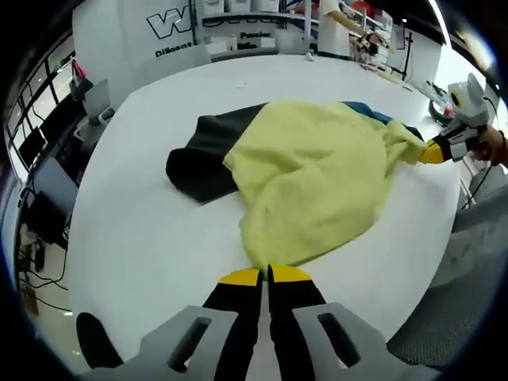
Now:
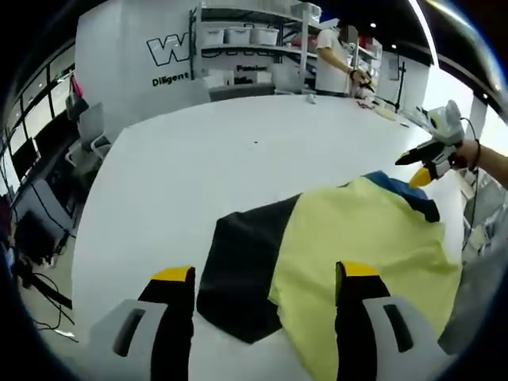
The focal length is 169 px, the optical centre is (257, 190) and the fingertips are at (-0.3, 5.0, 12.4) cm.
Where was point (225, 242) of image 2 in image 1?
[201, 133]
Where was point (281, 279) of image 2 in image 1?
[239, 152]
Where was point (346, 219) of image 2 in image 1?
[313, 124]
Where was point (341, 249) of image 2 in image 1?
[301, 141]
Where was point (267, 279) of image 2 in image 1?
[227, 150]
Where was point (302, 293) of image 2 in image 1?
[257, 162]
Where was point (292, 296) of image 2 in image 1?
[247, 164]
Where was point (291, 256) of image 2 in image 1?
[252, 138]
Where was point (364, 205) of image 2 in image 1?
[334, 119]
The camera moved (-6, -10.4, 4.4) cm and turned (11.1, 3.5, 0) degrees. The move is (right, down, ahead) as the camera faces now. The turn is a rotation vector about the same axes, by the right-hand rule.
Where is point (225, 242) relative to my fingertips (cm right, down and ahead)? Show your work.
Match in image 1: (201, 133)
Lens distortion: too large to triangulate
Depth ≈ 19.9 cm
Right of the camera ≈ -4.1 cm
Down from the camera ≈ 6.5 cm
From the fingertips = (right, down, depth) - fingertips = (-4.1, 6.5, 19.9) - (-0.3, 5.0, 12.4) = (-3.8, 1.5, 7.5) cm
Between the fingers? no
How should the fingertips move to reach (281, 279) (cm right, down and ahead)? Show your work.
Match in image 1: (239, 152)
Lens distortion: too large to triangulate
Depth ≈ 16.2 cm
Right of the camera ≈ 2.5 cm
Down from the camera ≈ 9.6 cm
From the fingertips = (right, down, depth) - fingertips = (2.5, 9.6, 16.2) - (-0.3, 5.0, 12.4) = (2.8, 4.6, 3.8) cm
Between the fingers? no
